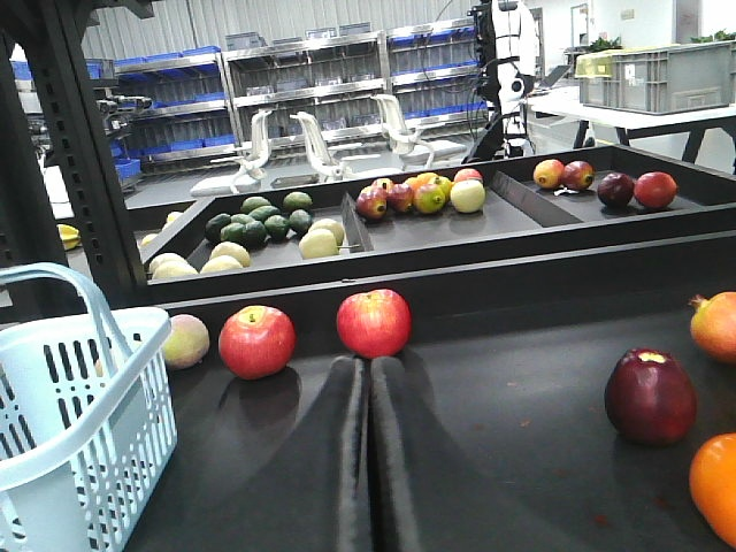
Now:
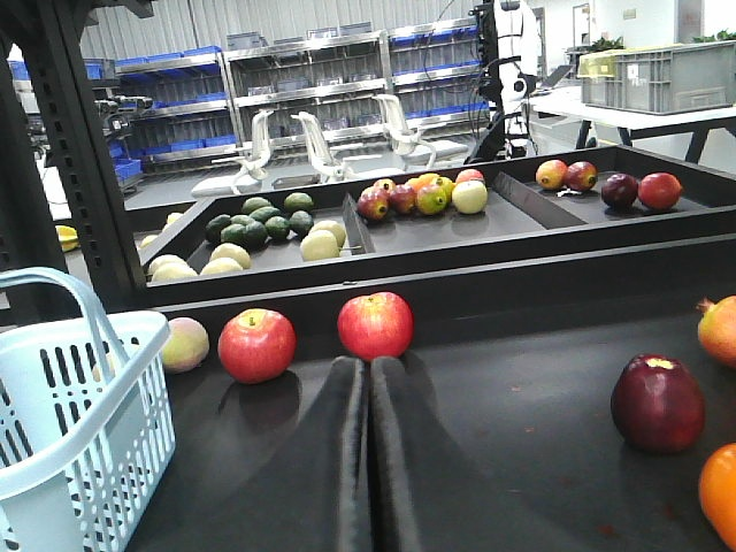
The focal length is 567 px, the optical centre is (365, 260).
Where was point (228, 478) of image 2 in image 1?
[229, 471]
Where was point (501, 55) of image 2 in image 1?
[499, 55]
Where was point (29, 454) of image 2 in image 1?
[32, 447]
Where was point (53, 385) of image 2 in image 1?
[56, 381]
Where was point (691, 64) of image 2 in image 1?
[688, 65]
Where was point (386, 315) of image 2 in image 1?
[385, 312]
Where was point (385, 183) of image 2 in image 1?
[384, 182]
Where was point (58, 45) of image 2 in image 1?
[60, 45]
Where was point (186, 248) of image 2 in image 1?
[186, 247]
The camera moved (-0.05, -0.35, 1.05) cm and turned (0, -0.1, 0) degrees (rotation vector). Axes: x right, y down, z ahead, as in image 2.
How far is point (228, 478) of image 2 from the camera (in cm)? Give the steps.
Match in image 1: (229, 471)
Lens distortion: small
Corrected for the turn = (229, 471) rotated by (0, 0.1, 0) degrees = (230, 471)
Shift in y = 471 − 478 = -7 px, too small to triangulate
Depth by eye ≈ 56.9 cm
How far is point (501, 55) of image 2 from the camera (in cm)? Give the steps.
Match in image 1: (499, 55)
Lens distortion: small
Corrected for the turn = (499, 55) rotated by (0, 0.1, 0) degrees = (500, 55)
Shift in x = 500 − 501 = -1 px, too small to triangulate
Depth by eye ≈ 219.3 cm
